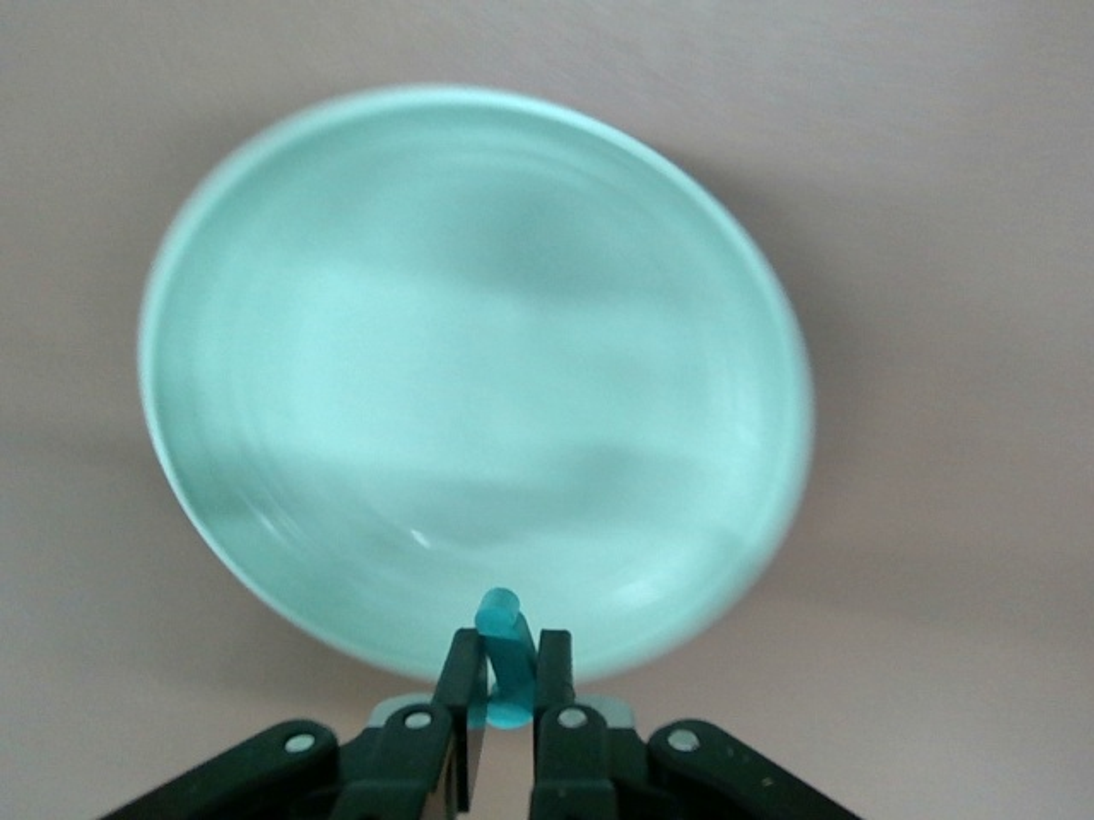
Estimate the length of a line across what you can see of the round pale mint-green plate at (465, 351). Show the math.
Real size ≈ 19.2 cm
Edges: (140, 378), (808, 385)
Size in pixels = √((808 - 140)² + (385 - 378)²) = 668 px
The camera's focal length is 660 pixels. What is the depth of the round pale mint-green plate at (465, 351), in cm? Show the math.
Distance from the camera = focal length · real size / size in pixels = 660 · 19.2 / 668 = 19.0 cm
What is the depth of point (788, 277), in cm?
19.8
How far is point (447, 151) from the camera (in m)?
0.18
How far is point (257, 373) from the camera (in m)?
0.21
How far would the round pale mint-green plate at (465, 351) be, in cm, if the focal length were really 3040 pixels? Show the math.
Distance from the camera = focal length · real size / size in pixels = 3040 · 19.2 / 668 = 87.4 cm
